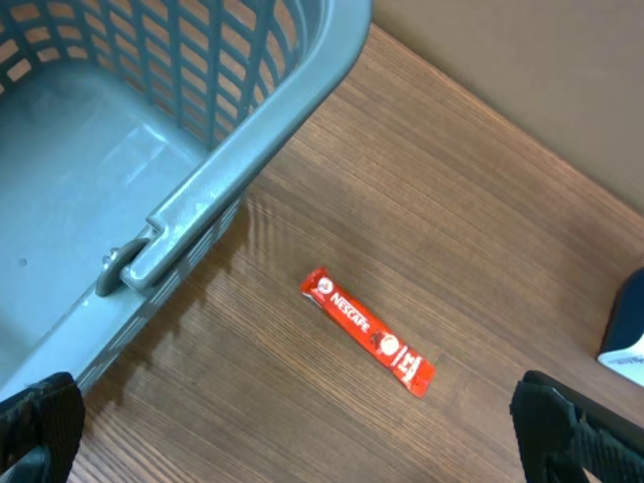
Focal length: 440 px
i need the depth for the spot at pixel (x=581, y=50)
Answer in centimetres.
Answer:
Approx. 42 centimetres.
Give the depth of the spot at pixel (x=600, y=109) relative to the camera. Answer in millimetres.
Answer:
Approx. 460 millimetres.
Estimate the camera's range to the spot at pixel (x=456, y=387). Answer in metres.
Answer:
Approx. 0.44 metres.
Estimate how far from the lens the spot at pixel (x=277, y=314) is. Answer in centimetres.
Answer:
Approx. 42 centimetres.
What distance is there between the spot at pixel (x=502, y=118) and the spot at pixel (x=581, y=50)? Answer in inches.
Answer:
Approx. 5 inches.
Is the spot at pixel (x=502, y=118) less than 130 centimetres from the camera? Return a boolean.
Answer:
True
